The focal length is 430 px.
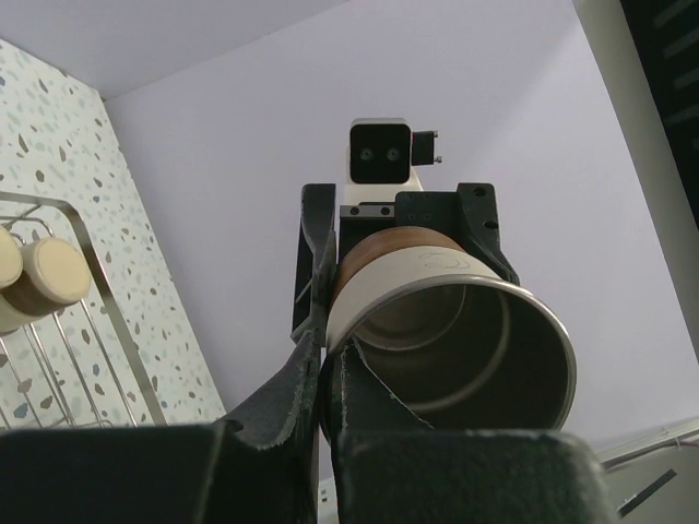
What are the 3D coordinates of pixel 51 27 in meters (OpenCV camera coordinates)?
(-0.450, -0.351, 0.622)

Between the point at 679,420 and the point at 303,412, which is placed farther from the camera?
the point at 679,420

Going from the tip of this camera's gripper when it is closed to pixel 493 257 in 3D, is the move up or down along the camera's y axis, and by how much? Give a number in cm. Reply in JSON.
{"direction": "up", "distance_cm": 2.8}

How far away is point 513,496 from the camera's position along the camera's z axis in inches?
1.19

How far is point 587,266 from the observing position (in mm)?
826

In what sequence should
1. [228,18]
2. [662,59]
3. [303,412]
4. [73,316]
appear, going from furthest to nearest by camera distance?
[662,59], [228,18], [73,316], [303,412]

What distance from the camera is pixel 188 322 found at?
33.04 inches

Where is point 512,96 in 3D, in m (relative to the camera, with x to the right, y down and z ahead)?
(0.303, -0.328, 0.821)

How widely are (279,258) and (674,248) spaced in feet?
7.401

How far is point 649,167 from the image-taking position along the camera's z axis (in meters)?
2.191

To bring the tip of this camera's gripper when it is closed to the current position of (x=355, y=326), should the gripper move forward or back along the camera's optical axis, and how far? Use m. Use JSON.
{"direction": "back", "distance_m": 0.027}

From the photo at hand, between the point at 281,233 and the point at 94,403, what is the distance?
453mm

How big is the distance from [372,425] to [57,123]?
2.573 ft

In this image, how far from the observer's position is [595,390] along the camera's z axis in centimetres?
83.8

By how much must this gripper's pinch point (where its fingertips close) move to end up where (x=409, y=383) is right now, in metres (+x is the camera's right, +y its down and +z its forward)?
(0.030, 0.024, 0.025)

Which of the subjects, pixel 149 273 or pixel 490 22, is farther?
pixel 490 22

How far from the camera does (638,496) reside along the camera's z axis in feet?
2.664

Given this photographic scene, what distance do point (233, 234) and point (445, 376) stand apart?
2.508 feet

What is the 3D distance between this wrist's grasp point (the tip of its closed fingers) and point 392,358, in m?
0.044

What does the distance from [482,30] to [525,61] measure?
105mm

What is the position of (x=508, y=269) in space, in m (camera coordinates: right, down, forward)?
(0.066, 0.002, 0.184)

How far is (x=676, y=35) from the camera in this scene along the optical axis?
207.0 cm

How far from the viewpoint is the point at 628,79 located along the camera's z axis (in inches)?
85.85

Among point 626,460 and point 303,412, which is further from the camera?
point 626,460

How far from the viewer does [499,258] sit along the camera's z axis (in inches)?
7.70

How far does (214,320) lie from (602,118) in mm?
865

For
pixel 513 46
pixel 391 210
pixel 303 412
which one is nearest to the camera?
pixel 303 412
